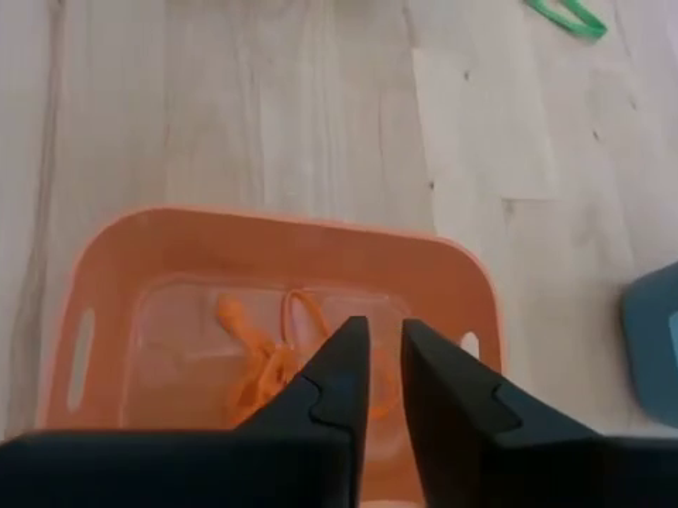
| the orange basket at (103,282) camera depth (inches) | 6.3 |
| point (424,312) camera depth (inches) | 8.6 |
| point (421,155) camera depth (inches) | 10.3 |
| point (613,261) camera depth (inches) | 11.1 |
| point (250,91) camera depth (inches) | 9.6 |
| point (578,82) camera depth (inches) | 12.5 |
